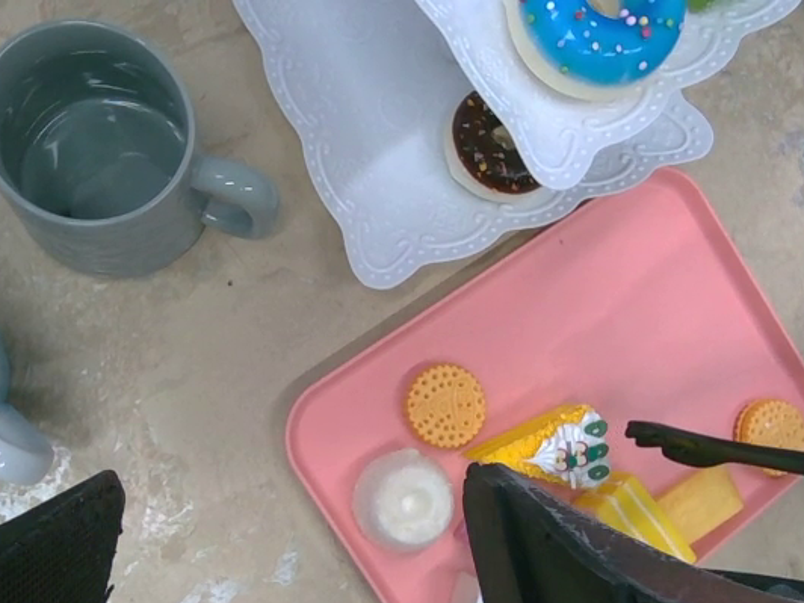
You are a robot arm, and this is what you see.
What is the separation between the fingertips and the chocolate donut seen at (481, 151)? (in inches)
10.6 in.
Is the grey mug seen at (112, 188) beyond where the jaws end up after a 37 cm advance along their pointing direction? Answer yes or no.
No.
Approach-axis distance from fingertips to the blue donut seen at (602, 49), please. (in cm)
16.2 cm.
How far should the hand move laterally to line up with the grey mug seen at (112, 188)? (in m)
0.113 m to the left.
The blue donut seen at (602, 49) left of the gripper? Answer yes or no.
No.
